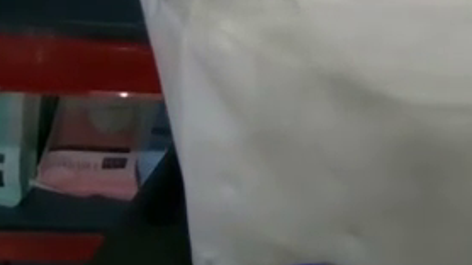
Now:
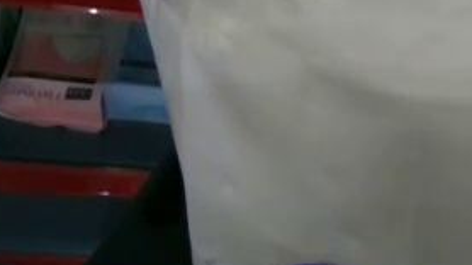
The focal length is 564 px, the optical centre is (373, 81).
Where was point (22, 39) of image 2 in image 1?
[61, 117]
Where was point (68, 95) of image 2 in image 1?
[105, 165]
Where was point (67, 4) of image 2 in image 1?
[99, 90]
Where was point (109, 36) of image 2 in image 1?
[141, 107]
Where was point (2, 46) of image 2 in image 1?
[43, 125]
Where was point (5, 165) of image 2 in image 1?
[47, 236]
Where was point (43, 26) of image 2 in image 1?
[80, 100]
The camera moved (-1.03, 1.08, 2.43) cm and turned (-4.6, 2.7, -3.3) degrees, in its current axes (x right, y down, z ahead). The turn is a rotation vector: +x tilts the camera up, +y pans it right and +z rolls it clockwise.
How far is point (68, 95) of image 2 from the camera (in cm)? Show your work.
Same point in image 1: (105, 165)
Lens distortion: small
With the camera's turn undone = (105, 165) rotated by (4.6, -2.7, 3.3) degrees = (71, 104)
Parallax in y = 104 − 95 = 9 px, too small to triangulate
Estimated depth ≈ 64.8 cm
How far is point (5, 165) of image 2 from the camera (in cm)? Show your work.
Same point in image 1: (47, 236)
Lens distortion: small
With the camera's turn undone = (47, 236) rotated by (4.6, -2.7, 3.3) degrees = (9, 172)
Parallax in y = 172 − 165 = 7 px, too small to triangulate
Estimated depth ≈ 63.7 cm
